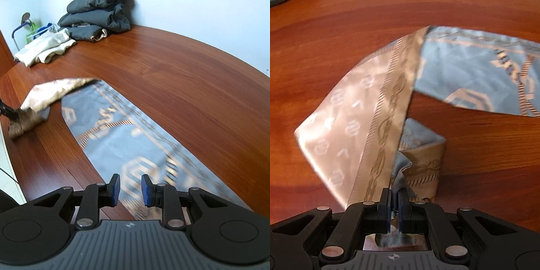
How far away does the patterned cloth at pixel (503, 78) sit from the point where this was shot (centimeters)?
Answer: 24.6
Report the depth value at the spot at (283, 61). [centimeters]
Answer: 26.4
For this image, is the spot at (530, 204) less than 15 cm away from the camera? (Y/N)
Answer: N
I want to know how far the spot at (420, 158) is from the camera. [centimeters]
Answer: 19.0
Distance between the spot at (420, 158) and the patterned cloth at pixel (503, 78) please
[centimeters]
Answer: 15.9
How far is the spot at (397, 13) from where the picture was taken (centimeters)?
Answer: 28.5
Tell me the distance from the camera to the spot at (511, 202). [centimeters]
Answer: 20.1
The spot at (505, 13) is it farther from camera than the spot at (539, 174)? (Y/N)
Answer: Y
